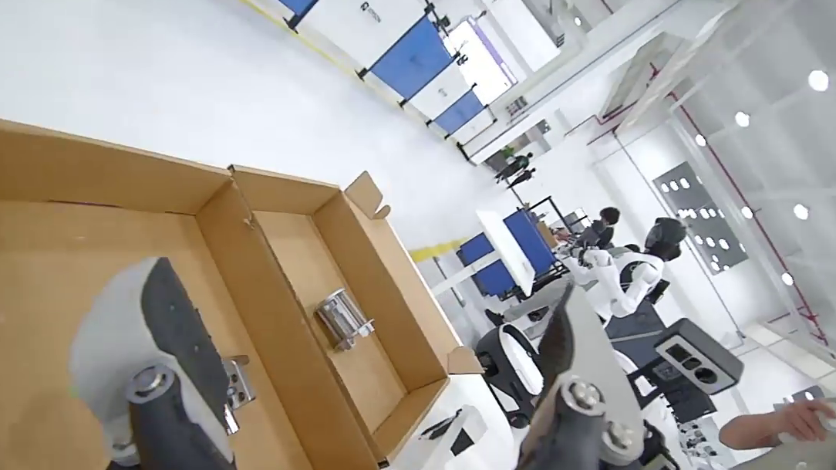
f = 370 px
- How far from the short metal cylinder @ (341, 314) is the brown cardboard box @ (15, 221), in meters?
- Approx. 0.296 meters.
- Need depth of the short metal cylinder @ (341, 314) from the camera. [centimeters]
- Approx. 43.2 centimeters.
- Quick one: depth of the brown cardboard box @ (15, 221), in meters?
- Approx. 0.239 meters.
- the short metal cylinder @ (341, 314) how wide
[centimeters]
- Approx. 4.5 centimeters.
